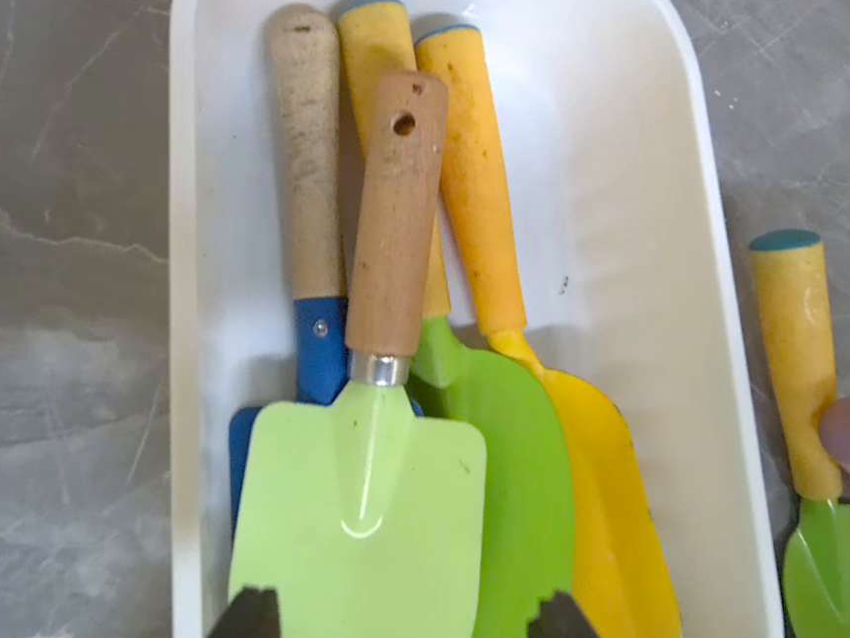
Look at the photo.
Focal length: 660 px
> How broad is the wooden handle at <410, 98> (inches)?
0.8 inches.
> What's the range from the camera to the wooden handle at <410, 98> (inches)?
7.6 inches.
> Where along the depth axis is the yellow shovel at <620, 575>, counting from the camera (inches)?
8.0 inches.
